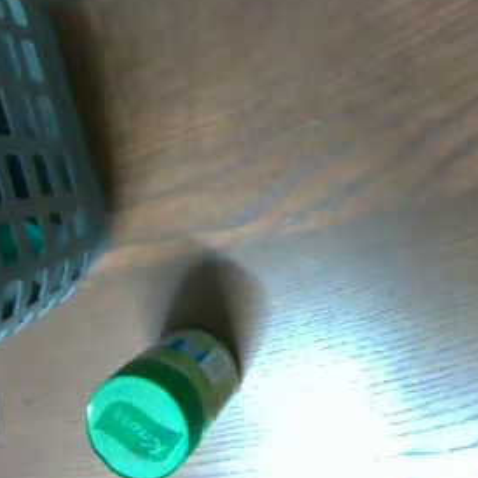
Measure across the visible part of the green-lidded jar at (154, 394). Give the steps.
Real span ≈ 6.0 cm
Edges: (125, 365), (199, 439)
Span in pixels = √((199 - 125)² + (439 - 365)²) = 105 px
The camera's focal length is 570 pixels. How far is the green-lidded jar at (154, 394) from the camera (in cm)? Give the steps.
Distance = focal length · real span / span in pixels = 570 · 6.0 / 105 = 32.6 cm
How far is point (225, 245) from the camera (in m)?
0.388
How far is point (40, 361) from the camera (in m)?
0.433
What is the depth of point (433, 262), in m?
0.358
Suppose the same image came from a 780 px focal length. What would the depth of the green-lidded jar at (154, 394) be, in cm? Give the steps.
Distance = focal length · real span / span in pixels = 780 · 6.0 / 105 = 44.6 cm
